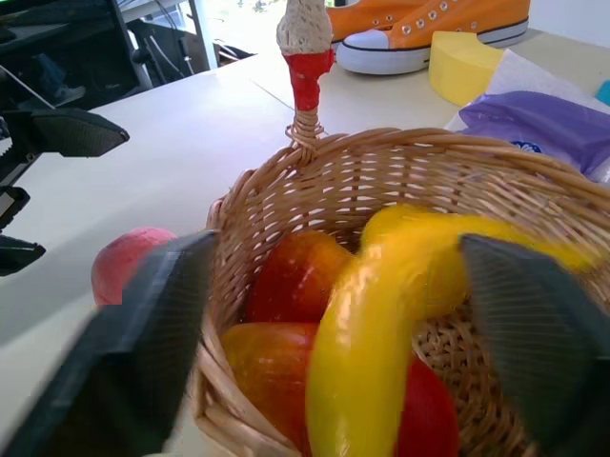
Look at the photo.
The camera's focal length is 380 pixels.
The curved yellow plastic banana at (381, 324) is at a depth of 119 mm.
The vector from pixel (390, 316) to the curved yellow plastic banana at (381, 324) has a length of 4 mm.
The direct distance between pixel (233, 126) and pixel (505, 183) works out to 327 mm.
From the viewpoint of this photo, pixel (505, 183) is 206 mm away.
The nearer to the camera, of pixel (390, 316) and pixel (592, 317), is pixel (592, 317).
